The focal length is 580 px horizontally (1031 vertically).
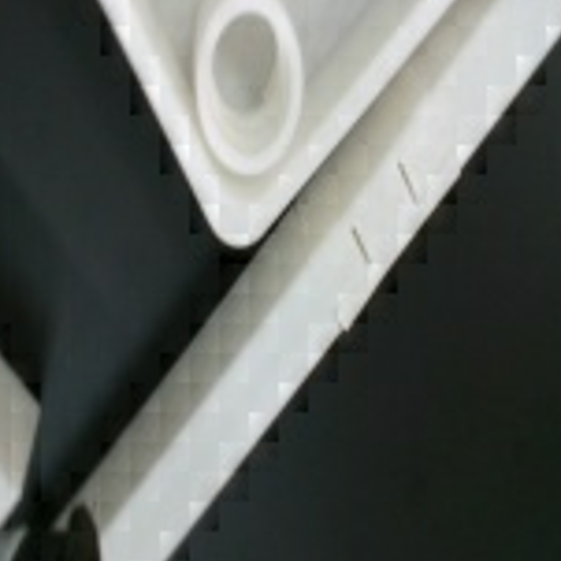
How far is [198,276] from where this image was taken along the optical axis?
0.224 metres

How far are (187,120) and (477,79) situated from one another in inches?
3.72

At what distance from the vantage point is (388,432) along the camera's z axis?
0.843 ft

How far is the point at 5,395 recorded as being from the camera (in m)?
0.216

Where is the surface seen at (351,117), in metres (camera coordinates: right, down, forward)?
(0.023, -0.030, 0.187)

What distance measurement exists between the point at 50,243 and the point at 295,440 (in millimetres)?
106

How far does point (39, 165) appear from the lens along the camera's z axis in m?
0.206

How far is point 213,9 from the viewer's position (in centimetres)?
17.7

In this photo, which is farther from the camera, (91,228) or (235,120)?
(91,228)

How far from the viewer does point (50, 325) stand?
0.727 feet

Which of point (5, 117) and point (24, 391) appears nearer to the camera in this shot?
point (5, 117)

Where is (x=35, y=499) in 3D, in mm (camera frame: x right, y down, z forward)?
(-96, 48, 239)

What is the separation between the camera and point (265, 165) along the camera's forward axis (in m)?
0.184

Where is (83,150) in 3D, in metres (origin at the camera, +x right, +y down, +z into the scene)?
(-0.068, -0.025, 0.207)

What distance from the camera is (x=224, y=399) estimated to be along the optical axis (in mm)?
206

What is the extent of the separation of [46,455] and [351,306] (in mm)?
124

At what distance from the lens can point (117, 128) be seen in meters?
0.206

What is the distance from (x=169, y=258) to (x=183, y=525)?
0.181 ft

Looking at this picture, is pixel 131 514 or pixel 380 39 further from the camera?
pixel 131 514

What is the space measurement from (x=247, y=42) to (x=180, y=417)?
78 millimetres

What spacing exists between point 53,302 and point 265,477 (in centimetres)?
9.4
